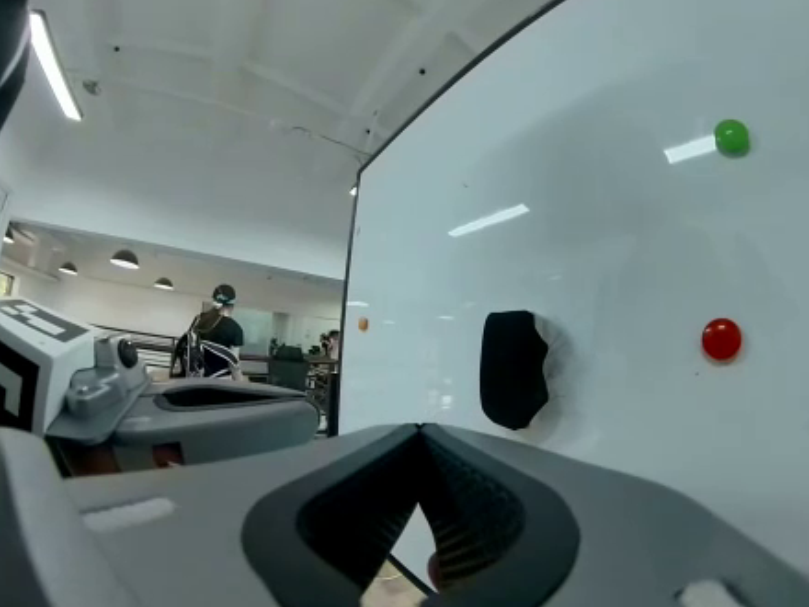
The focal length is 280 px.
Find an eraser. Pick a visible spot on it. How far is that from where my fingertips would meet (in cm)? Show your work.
Where the fingertips would meet: pixel (404, 417), depth: about 10.7 cm
Eraser: pixel (513, 368), depth: about 24.5 cm
Ahead = object depth - fingertip depth = 24.5 - 10.7 = 13.8 cm
Right of the fingertips: about 9.3 cm
Down from the fingertips: about 2.4 cm
Total distance = sqrt(ahead^2 + right^2 + down^2) = sqrt(13.8^2 + 9.3^2 + 2.4^2) = 16.8 cm
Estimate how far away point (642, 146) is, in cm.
20.3
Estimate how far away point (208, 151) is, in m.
2.965
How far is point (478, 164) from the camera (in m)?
0.376
